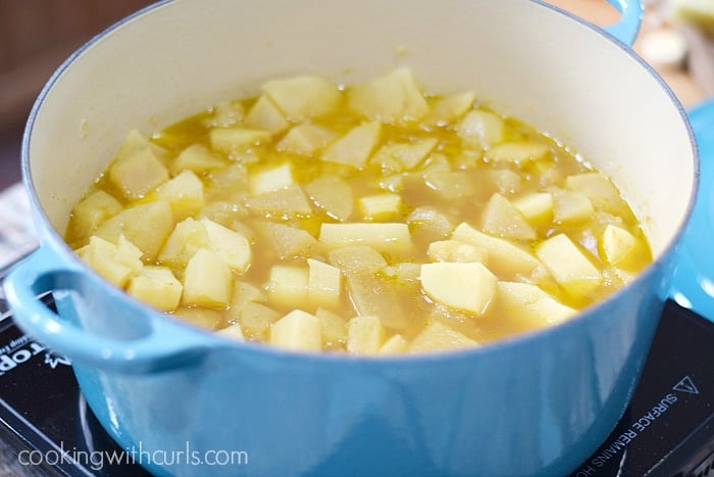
How much distance separates the camera from the diced potato at pixel <367, 236> in centimetres? Roughly is fine. 55
How much distance separates the camera from pixel <251, 302> in centimetres? Roughly is fine. 51
How much distance separates the camera from pixel <623, 91> in centimetres? Roughly is fine. 56
How much distance separates the camera from pixel <64, 182> in centimetres? Roughly is fine. 56
How much distance separates the camera from pixel <574, 327> in centimetres? Roughly is fine. 42
